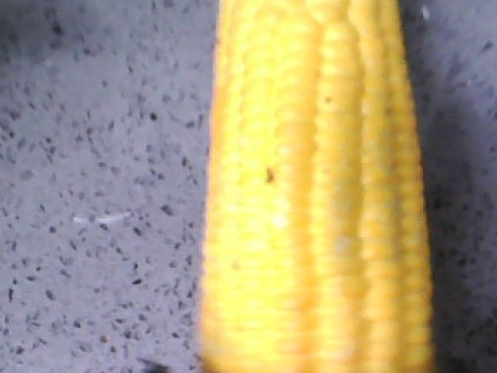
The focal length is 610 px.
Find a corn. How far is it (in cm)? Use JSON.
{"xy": [316, 297], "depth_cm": 11.5}
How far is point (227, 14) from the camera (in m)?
0.14
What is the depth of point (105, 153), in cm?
17.6
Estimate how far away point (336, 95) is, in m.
0.12
